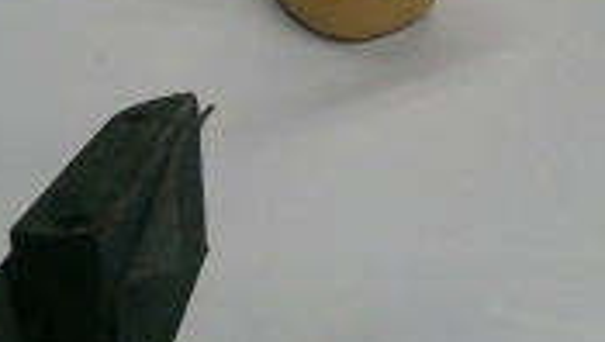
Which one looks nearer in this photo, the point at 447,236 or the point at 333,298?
the point at 333,298

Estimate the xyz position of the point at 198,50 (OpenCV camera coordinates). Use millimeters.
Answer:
(-43, -51, 313)

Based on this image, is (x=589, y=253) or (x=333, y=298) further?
(x=589, y=253)

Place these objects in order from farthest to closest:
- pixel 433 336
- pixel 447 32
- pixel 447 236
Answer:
pixel 447 32 > pixel 447 236 > pixel 433 336

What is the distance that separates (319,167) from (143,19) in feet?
0.35

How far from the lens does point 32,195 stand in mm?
247

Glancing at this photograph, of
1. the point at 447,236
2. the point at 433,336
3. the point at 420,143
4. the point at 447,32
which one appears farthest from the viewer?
the point at 447,32

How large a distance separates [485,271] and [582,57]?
15.9cm

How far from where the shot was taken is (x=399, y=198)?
10.85 inches

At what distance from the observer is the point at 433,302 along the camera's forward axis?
24.6 cm

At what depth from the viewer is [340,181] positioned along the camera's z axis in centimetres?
27.6

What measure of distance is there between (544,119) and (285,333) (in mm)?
162

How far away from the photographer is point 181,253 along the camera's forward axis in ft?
0.30

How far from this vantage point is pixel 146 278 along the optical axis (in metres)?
0.08

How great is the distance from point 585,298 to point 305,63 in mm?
146

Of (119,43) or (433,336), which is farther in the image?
(119,43)

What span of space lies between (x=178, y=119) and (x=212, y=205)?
0.17m

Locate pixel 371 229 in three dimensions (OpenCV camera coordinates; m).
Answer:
(0.024, 0.020, 0.263)

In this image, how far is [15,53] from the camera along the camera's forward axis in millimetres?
292

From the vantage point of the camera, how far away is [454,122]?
311mm

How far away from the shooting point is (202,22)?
0.33 meters

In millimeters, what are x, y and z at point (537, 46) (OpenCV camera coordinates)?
(116, -62, 361)

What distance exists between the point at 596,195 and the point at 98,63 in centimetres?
20.4
